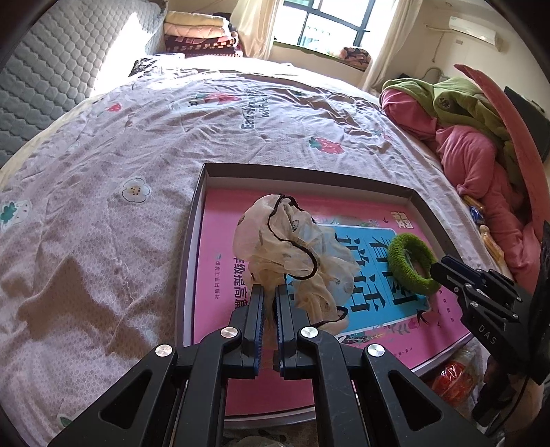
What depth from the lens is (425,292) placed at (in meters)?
0.168

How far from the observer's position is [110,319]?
11.8 centimetres

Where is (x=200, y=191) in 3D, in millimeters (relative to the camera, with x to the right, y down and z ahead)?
(-68, -43, 191)

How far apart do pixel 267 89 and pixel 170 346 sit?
0.642m

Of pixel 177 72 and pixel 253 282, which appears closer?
pixel 253 282

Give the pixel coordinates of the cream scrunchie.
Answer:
(292, 254)

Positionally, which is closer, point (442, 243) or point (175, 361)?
point (175, 361)

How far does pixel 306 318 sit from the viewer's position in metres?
0.090

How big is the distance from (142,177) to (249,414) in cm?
24.5

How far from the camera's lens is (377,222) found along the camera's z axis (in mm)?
244

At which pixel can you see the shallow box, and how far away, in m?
[309, 175], 0.241 m

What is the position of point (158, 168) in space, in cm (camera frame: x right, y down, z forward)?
(-13.5, -8.0, 21.8)

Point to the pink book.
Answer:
(220, 241)

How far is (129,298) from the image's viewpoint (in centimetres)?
13.2

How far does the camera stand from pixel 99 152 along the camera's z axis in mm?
216

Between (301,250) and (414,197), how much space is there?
0.858 feet

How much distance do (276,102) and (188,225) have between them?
1.441 feet

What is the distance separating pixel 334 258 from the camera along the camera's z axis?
143mm

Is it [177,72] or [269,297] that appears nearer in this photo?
[269,297]

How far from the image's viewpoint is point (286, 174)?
235 millimetres
